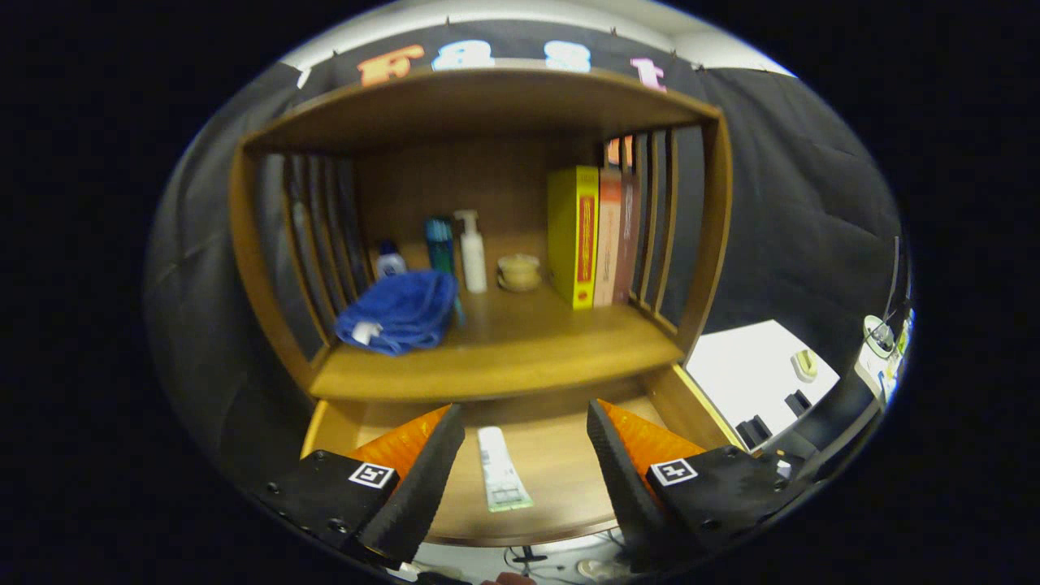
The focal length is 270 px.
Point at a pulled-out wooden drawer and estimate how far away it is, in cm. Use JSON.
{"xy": [561, 464], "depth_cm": 31.9}
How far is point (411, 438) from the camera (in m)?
0.099
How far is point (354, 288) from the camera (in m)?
0.480
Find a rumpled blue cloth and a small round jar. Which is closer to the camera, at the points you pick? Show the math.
Rumpled blue cloth: at (398, 313), depth ≈ 37.0 cm
Small round jar: at (520, 273), depth ≈ 57.1 cm
Comparison: 37.0 < 57.1
Closer: rumpled blue cloth
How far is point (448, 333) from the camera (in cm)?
42.5
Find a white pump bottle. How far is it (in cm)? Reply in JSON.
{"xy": [471, 251], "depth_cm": 55.9}
